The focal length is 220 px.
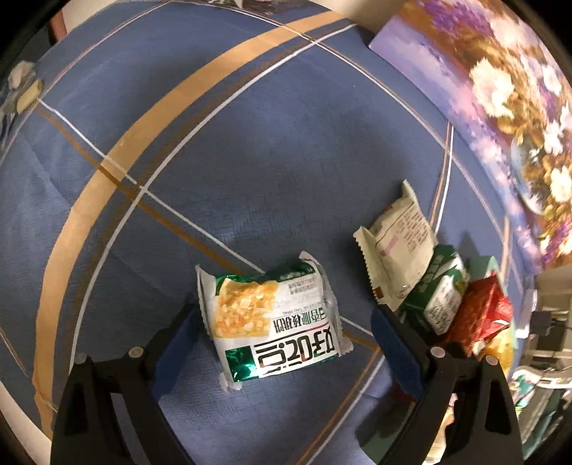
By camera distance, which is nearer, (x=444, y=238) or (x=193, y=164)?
(x=193, y=164)

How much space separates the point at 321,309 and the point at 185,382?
9.4 cm

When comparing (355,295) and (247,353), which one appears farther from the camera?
(355,295)

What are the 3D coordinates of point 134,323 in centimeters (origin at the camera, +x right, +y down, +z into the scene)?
(-8.8, 4.6, 10.0)

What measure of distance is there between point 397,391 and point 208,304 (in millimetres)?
172

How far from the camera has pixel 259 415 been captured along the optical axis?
0.369 feet

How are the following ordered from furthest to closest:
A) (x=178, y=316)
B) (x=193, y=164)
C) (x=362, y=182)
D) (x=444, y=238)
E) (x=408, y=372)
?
(x=444, y=238) → (x=362, y=182) → (x=193, y=164) → (x=178, y=316) → (x=408, y=372)

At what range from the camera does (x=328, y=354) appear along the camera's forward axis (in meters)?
0.10

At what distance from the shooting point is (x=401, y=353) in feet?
0.24

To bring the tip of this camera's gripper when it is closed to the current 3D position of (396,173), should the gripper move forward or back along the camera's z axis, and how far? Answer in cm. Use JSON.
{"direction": "forward", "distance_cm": 2.8}

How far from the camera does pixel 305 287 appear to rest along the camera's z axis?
0.345 ft

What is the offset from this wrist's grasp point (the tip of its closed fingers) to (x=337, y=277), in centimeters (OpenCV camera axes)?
(3.3, -1.5, 0.5)

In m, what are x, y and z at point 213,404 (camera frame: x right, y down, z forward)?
(-0.045, 0.100, 0.106)

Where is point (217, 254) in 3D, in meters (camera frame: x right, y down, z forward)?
(-0.037, 0.005, 0.118)

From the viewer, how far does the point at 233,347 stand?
3.65 inches

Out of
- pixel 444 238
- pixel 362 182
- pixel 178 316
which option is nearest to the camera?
pixel 178 316

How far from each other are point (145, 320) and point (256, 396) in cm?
8.2

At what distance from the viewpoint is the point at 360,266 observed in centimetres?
14.1

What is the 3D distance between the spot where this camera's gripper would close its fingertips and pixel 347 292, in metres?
0.04

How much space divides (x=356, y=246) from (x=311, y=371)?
3.47 inches

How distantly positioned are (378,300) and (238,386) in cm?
10.5

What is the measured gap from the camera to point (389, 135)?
0.16 metres

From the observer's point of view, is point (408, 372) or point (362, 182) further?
point (362, 182)

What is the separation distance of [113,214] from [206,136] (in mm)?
77

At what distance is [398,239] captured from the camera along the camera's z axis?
12.9 centimetres

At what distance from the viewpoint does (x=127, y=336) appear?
0.10 m

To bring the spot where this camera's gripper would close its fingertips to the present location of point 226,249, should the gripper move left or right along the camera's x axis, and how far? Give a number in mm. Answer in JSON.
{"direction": "left", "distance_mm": 32}
